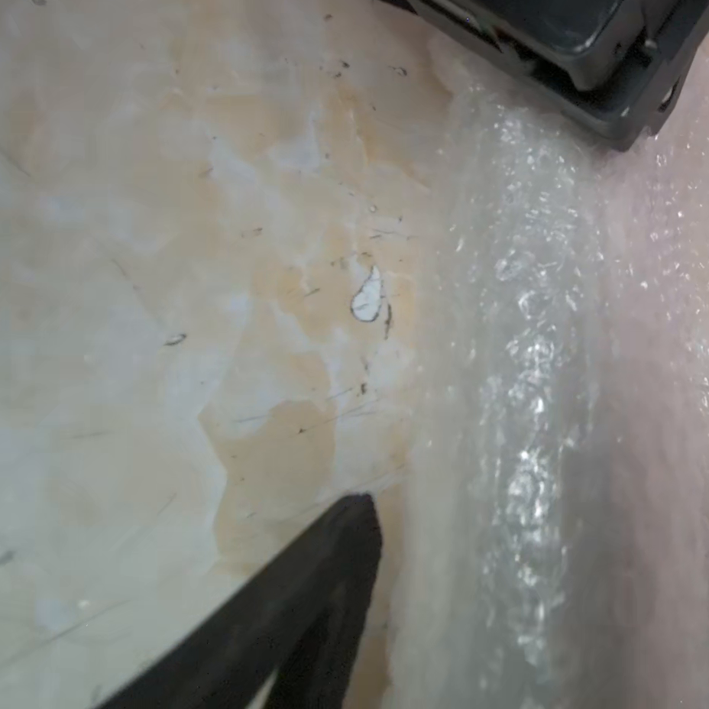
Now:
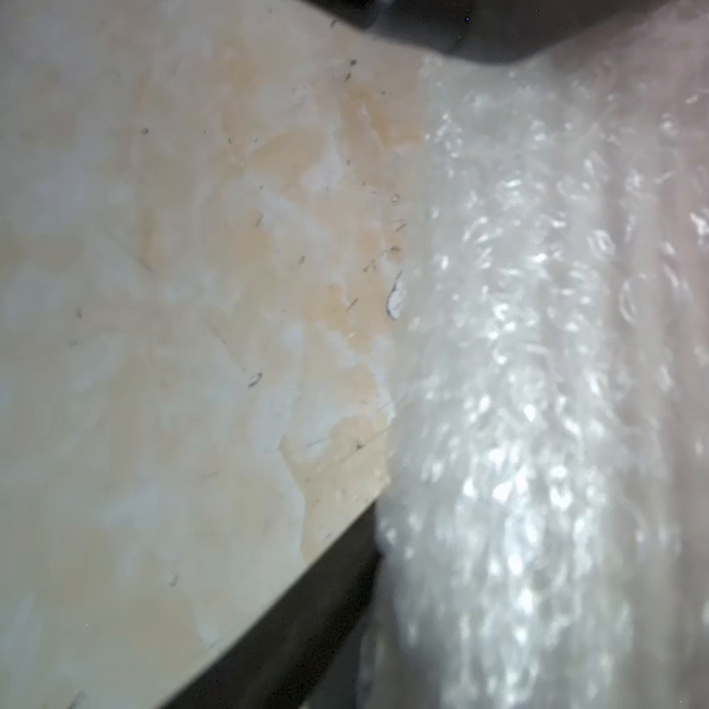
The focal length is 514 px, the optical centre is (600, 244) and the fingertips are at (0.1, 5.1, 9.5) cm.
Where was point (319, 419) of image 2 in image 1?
[256, 396]
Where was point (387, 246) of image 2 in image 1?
[359, 249]
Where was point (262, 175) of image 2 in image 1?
[218, 126]
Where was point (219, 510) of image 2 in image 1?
[98, 476]
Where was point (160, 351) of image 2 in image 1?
[24, 272]
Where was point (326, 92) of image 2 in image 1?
[311, 77]
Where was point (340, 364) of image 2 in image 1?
[290, 346]
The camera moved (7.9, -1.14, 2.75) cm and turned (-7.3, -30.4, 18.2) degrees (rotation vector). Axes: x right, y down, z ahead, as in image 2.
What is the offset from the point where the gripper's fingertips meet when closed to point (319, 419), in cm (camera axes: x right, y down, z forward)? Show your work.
Same point in image 1: (256, 396)
Lens distortion: small
Corrected for the turn = (256, 396) rotated by (7.3, 30.4, -18.2) degrees = (612, 352)
Disparity in x = 612 - 319 = 293 px
Pixels from centre = 612 - 600 = 12 px
Depth = (focal length * move right - pixels from centre * move ahead) / disparity = (514 * 7.9 - 12 * 2.75) / 293 = (4060.6 - 33) / 293 = 4027.6 / 293 = 13.7 cm
Right of the camera: about -7.5 cm
Down from the camera: about 4.4 cm
Offset = (right, down, depth) - fingertips = (-7.5, 4.4, 13.7) - (0.1, 5.1, 9.5) = (-7.6, -0.7, 4.2) cm
Between the fingers? no
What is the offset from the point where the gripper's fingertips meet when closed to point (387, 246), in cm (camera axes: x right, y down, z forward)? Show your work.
Same point in image 1: (359, 249)
Lens distortion: small
Corrected for the turn = (359, 249) rotated by (7.3, 30.4, -18.2) degrees = (646, 212)
Disparity in x = 646 - 387 = 259 px
Pixels from centre = 646 - 600 = 46 px
Depth = (focal length * move right - pixels from centre * move ahead) / disparity = (514 * 7.9 - 46 * 2.75) / 259 = (4060.6 - 126.5) / 259 = 3934.1 / 259 = 15.2 cm
Right of the camera = (x - centre x) * depth / focal length = (387 - 600) * 15.2 / 514 = -6.3 cm
Down from the camera = (y - centre y) * depth / focal length = (246 - 244) * 15.2 / 514 = 0.1 cm
Offset = (right, down, depth) - fingertips = (-6.3, 0.1, 15.2) - (0.1, 5.1, 9.5) = (-6.4, -5.0, 5.7) cm
Between the fingers? no
